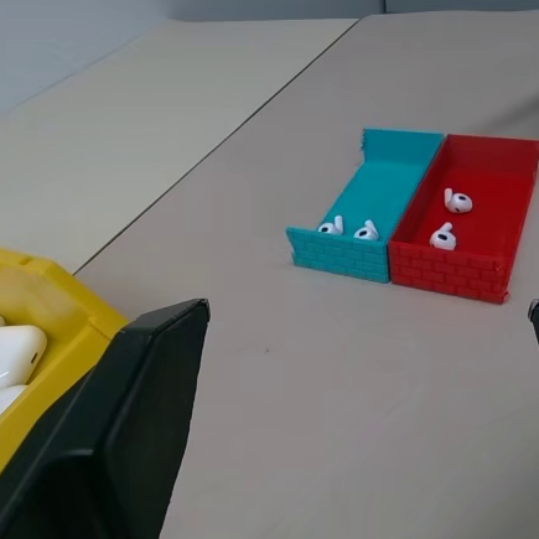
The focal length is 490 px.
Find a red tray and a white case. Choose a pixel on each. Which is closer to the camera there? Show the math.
Red tray: pixel (487, 167), depth ≈ 37.9 cm
White case: pixel (3, 359), depth ≈ 28.2 cm
Depths: 28.2 < 37.9
Answer: white case
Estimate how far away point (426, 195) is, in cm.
35.2
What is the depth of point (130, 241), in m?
0.402
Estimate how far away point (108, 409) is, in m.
0.062
